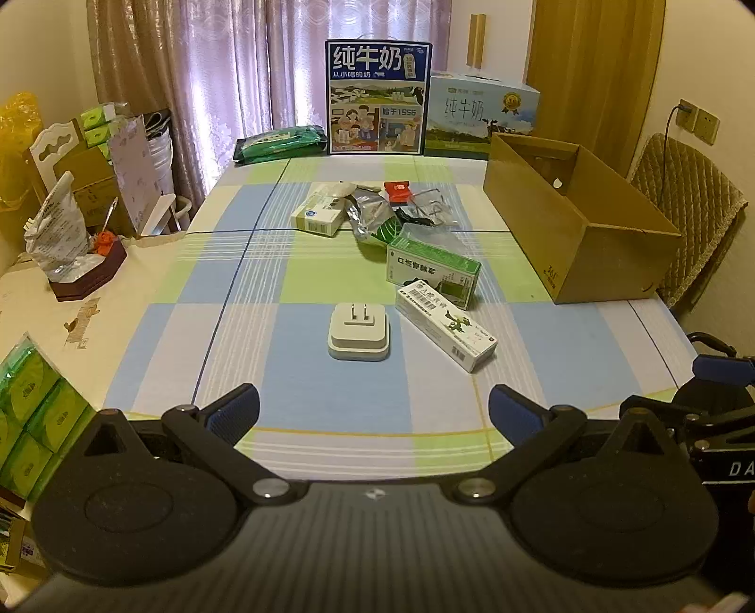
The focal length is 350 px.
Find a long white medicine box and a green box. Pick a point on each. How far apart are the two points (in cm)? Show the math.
Long white medicine box: at (446, 331), depth: about 36.6 cm
Green box: at (433, 264), depth: about 41.0 cm
Offset across the image: about 7.5 cm
Depth offset = 41.0 - 36.6 = 4.4 cm
Distance = sqrt(offset across the image^2 + depth offset^2) = sqrt(7.5^2 + 4.4^2) = 8.7 cm
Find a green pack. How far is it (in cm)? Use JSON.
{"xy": [281, 144], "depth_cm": 73.0}
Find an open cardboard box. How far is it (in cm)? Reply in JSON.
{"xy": [574, 222], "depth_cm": 37.5}
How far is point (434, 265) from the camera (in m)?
0.41
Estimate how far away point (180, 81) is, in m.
1.25
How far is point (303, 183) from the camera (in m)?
0.67
